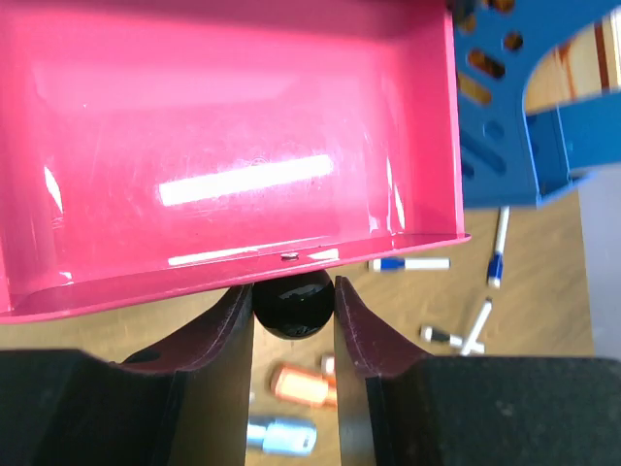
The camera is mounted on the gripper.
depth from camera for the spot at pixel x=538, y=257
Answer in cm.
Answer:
Its depth is about 51.9 cm.
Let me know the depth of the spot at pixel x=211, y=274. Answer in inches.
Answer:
Close to 5.2 in.
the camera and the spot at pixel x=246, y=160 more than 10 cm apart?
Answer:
yes
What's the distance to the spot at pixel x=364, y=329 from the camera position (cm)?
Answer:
Roughly 9.3 cm.
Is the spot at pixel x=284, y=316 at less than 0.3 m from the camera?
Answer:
yes
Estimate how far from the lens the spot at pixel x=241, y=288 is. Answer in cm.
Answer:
12.0 cm, roughly.
